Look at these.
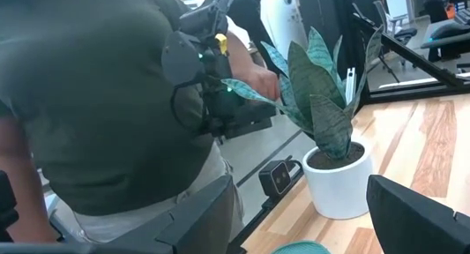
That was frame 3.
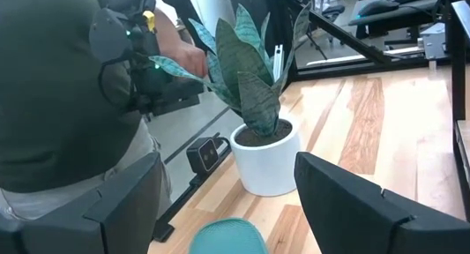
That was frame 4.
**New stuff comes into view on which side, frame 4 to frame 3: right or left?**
Left

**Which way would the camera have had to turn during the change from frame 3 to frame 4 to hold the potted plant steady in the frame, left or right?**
Left

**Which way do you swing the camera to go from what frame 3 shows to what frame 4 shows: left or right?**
Right

